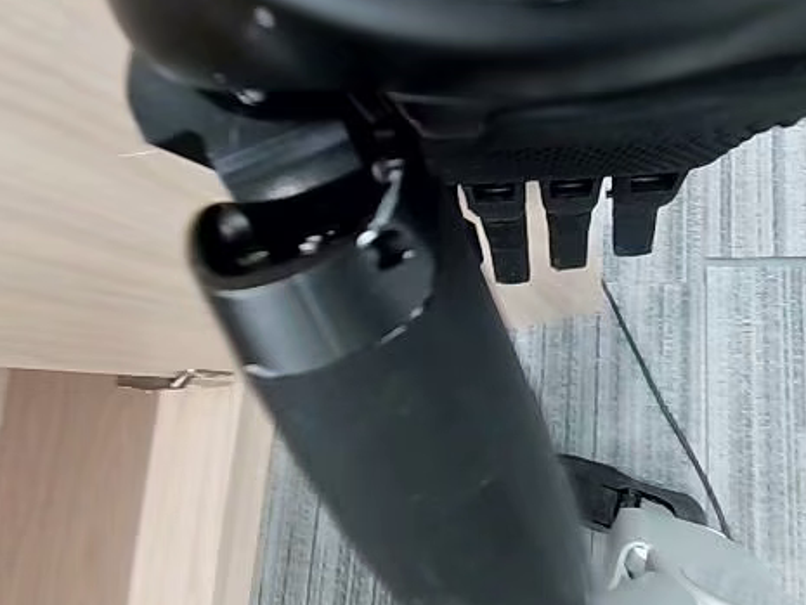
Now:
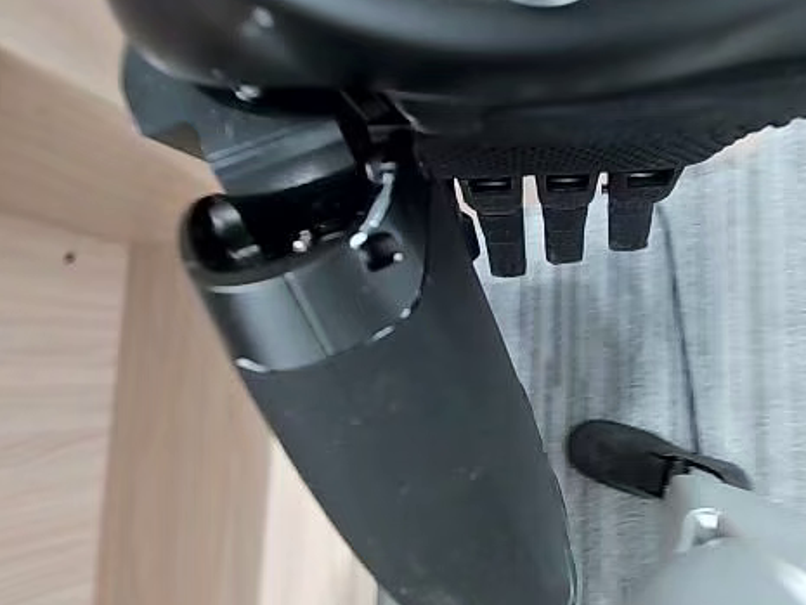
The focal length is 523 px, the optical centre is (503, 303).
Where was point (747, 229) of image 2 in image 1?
[619, 385]
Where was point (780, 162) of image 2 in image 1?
[651, 321]
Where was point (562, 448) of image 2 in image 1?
hidden
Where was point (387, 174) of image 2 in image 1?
on the gripper
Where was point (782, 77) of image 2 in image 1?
on the gripper
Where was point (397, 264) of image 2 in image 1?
moved
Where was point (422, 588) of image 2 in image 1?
on the gripper
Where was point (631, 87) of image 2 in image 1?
on the gripper
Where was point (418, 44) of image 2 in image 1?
on the gripper
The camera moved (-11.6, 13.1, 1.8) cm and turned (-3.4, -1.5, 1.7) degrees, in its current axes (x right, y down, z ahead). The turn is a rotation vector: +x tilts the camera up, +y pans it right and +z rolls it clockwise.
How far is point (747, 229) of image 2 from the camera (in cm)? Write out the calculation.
In image 1: (619, 385)
Lens distortion: small
Corrected for the turn = (619, 385) rotated by (3.4, 1.5, -1.7) degrees = (634, 350)
Parallax in y = 350 - 229 = 121 px
Pixels from centre = 350 - 303 = 47 px
Depth = (focal length * move down - pixels from centre * move ahead) / parallax = (523 * 13.1 - 47 * 1.8) / 121 = (6851.3 - 84.6) / 121 = 6766.7 / 121 = 55.9 cm
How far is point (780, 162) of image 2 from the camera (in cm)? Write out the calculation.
In image 1: (651, 321)
Lens distortion: small
Corrected for the turn = (651, 321) rotated by (3.4, 1.5, -1.7) degrees = (666, 285)
Parallax in y = 285 - 162 = 123 px
Pixels from centre = 285 - 303 = -18 px
Depth = (focal length * move down - pixels from centre * move ahead) / parallax = (523 * 13.1 - (-18) * 1.8) / 123 = (6851.3 - (-32.4)) / 123 = 6883.7 / 123 = 56.0 cm
